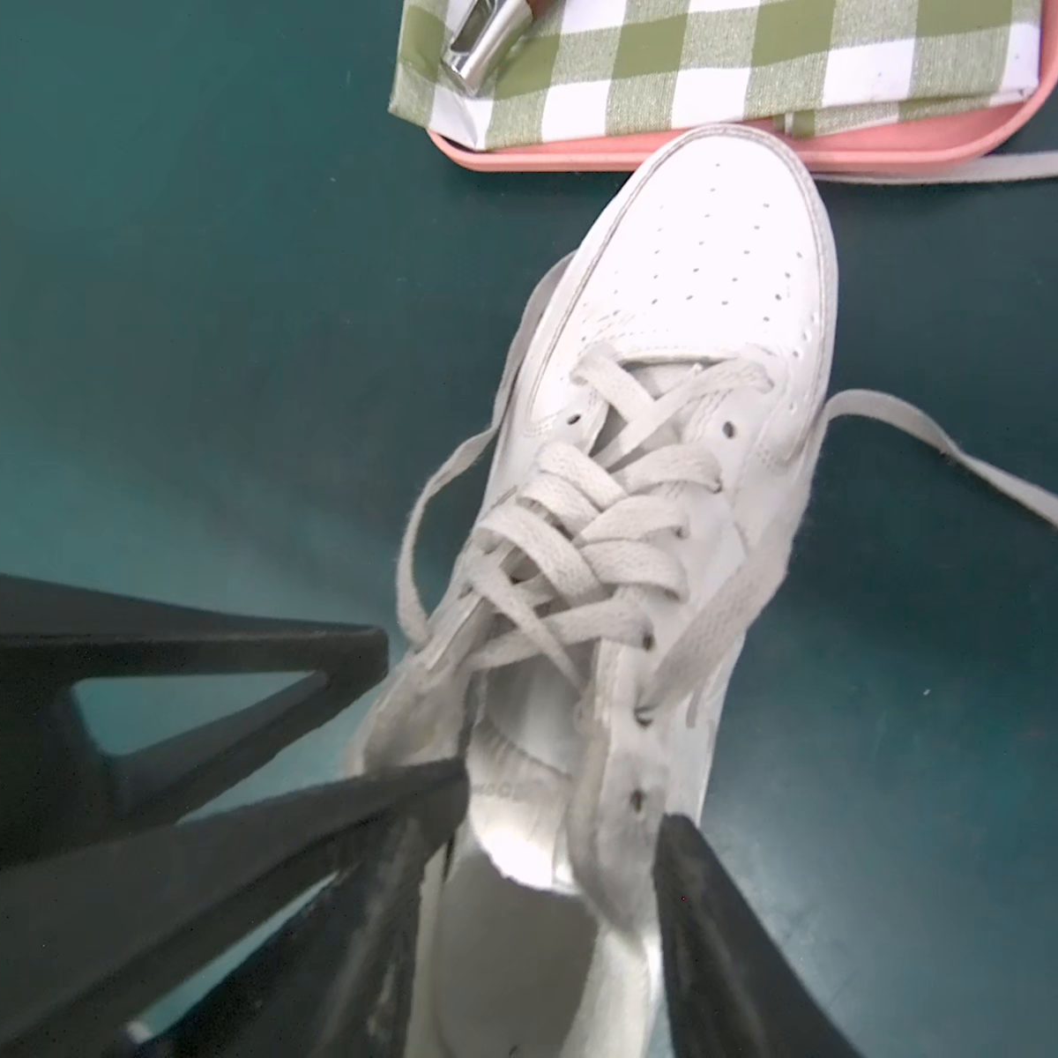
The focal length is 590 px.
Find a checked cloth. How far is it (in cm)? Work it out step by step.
Position in the image: (716, 63)
Endpoints: (395, 76), (1037, 76)
Size in pixels = 1037 - 395 = 642 px
True size ≈ 21.5 cm
Depth = focal length * true size / size in pixels = 590 * 21.5 / 642 = 19.8 cm
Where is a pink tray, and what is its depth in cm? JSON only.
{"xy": [1037, 107], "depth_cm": 18.1}
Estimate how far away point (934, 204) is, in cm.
19.9
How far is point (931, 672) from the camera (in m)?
0.185
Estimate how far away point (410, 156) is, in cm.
26.4
